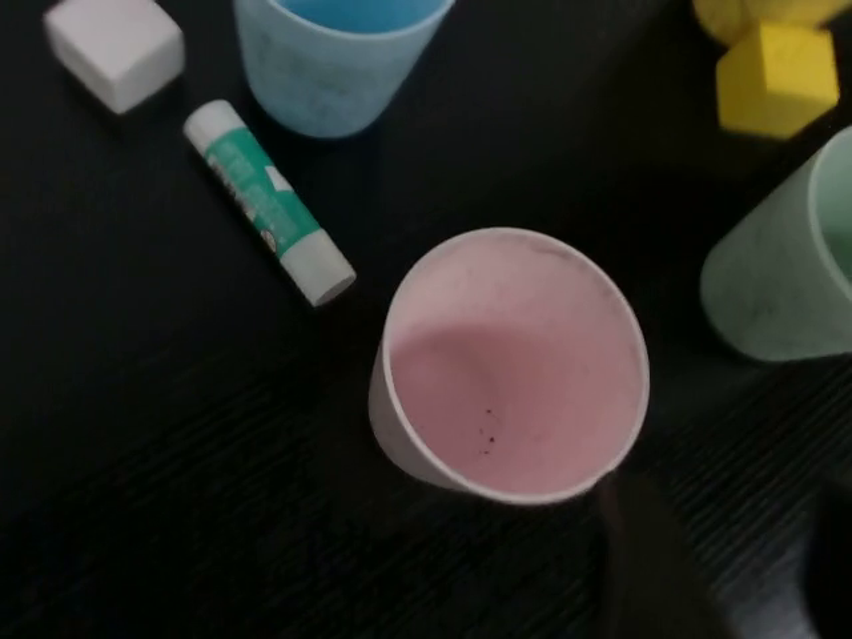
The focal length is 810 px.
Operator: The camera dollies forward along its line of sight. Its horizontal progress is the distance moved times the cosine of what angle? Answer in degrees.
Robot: 67
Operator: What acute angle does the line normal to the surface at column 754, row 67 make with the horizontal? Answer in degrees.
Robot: 5
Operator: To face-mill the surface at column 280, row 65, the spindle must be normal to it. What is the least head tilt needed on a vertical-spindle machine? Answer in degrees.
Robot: 82
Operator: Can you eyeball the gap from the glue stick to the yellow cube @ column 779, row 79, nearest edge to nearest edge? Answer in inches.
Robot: 7.9
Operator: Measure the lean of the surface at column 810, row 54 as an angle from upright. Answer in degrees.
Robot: 88
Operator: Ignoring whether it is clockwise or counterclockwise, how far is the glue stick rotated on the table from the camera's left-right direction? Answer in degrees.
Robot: 53
